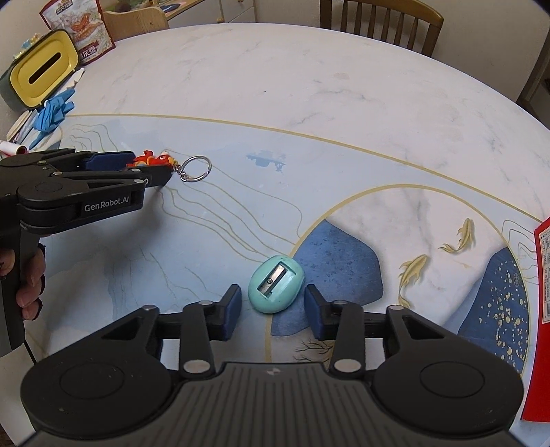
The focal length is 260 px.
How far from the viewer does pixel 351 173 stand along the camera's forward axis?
8.41 inches

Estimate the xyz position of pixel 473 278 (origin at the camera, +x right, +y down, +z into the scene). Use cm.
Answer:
(16.8, 4.1, 16.4)

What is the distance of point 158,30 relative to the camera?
450 millimetres

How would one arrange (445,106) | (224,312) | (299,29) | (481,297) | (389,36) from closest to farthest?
(224,312), (481,297), (445,106), (299,29), (389,36)

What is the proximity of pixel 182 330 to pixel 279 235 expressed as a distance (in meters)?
0.12

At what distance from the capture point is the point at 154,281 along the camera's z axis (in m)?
0.18

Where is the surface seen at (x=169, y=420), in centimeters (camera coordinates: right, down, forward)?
(-1.9, 3.6, 3.6)

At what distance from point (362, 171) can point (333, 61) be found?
0.21 metres

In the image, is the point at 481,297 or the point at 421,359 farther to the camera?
the point at 481,297

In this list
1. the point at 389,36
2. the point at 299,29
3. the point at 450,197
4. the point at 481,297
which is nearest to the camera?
the point at 481,297

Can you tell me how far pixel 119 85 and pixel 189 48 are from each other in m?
0.14

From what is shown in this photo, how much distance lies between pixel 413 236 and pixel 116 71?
1.793 ft

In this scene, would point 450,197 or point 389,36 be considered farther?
point 389,36

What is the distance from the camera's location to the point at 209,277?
180mm

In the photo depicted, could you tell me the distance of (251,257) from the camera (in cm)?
18.6

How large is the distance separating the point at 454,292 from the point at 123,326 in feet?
0.71

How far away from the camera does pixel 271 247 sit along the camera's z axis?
0.617 feet

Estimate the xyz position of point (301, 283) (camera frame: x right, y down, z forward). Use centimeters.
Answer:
(1.8, 3.4, 16.0)

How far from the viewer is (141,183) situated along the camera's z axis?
5.91 inches

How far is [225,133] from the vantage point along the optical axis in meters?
0.24

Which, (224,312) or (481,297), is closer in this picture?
(224,312)

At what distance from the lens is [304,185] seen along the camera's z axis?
21.0 cm

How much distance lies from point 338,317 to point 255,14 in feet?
4.01
